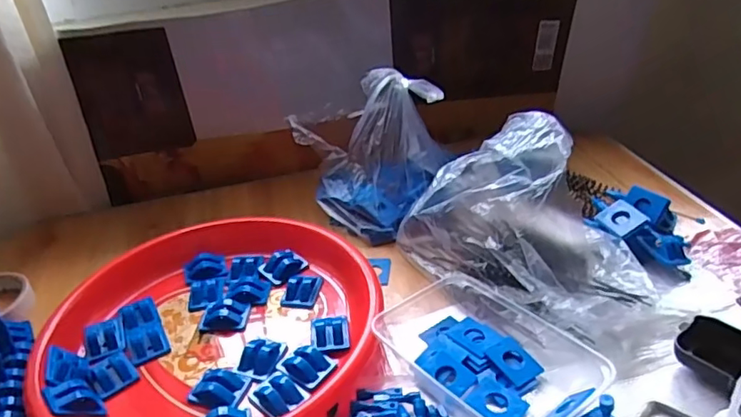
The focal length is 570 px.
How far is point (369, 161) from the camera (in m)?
0.570
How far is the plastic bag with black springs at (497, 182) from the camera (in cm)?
52.4
